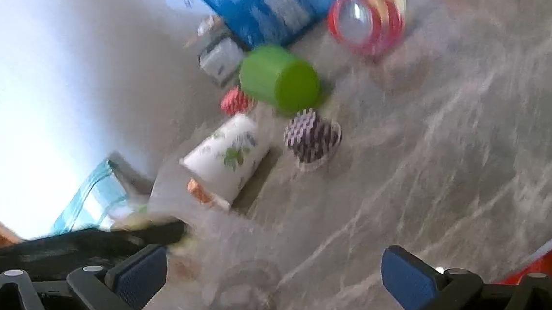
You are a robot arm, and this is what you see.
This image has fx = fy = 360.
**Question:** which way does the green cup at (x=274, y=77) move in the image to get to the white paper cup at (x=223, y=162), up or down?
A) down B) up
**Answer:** A) down

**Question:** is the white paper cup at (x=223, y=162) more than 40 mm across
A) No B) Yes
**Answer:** B) Yes

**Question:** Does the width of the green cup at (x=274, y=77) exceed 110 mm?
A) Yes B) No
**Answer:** B) No

